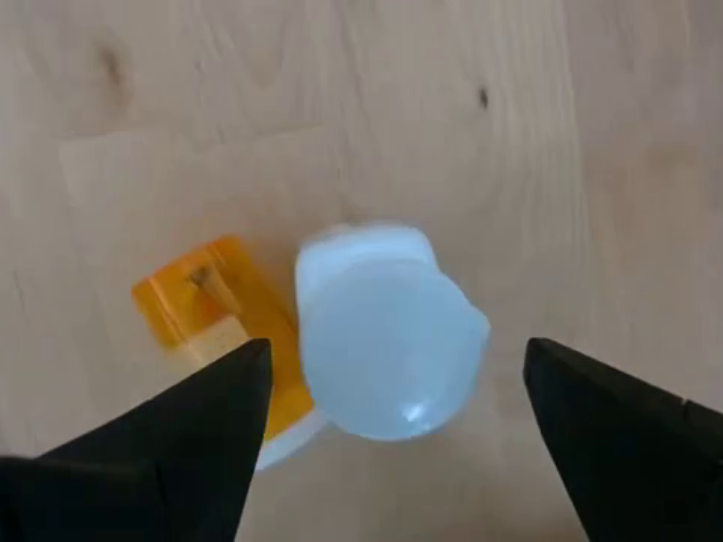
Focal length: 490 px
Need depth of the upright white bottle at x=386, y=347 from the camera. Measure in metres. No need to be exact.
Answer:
0.10 m
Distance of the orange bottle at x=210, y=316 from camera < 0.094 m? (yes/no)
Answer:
No
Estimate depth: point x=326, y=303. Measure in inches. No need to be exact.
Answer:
4 in
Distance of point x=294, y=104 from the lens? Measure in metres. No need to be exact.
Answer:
0.17 m
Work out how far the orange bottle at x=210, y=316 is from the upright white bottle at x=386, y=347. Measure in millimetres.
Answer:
66 mm
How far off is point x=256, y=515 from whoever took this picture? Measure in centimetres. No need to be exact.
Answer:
19 cm
